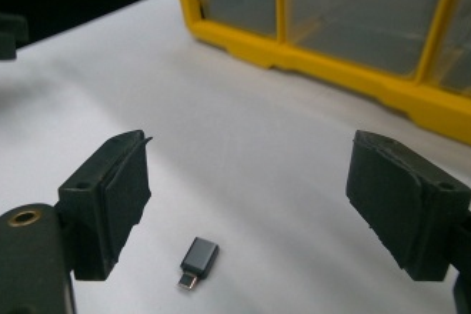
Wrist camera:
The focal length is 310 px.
Tell me how far into the scene the small adapter sits, measured from the camera. Report lengths in centimetres. Tell me briefly.
The small adapter is at a depth of 16.1cm.
Planning a pinch grasp on the small adapter: how wide is it in centimetres? Tell me briefly.
The width of the small adapter is 1.4cm.
Need the small adapter's length. Report lengths in centimetres. Tell me briefly.
Judging from the image, the small adapter is about 2.5cm long.
